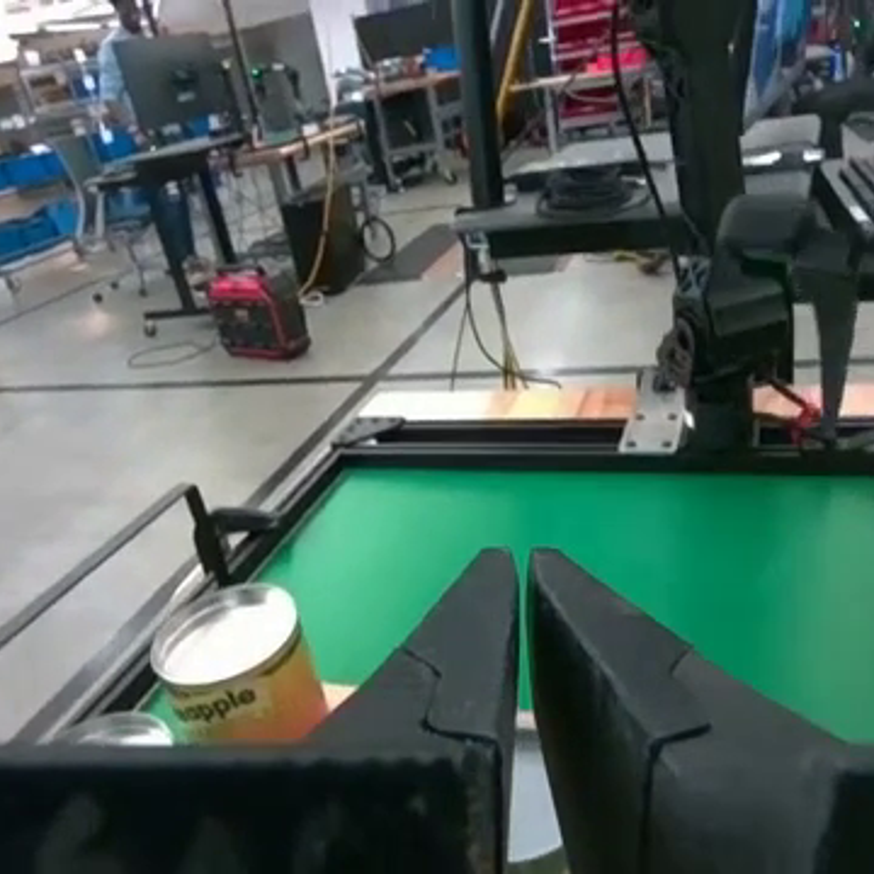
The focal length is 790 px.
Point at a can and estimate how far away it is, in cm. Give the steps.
Pixel: (234, 668)
Edges: (171, 694), (309, 648)
Size in the image = sqrt((309 - 171)^2 + (694 - 648)^2) = 145 px
True size ≈ 6.2 cm
Distance from the camera = focal length * true size / size in the image = 790 * 6.2 / 145 = 33.8 cm
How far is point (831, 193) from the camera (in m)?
1.081
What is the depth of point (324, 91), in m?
5.252
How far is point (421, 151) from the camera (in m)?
6.063
